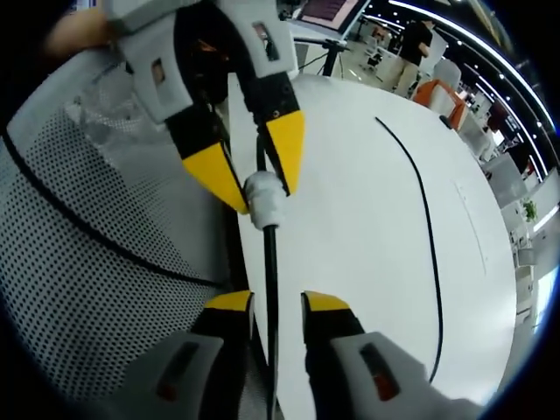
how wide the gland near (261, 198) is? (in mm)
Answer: roughly 22 mm
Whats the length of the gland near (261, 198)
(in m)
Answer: roughly 0.033 m
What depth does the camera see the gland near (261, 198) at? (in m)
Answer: roughly 0.100 m
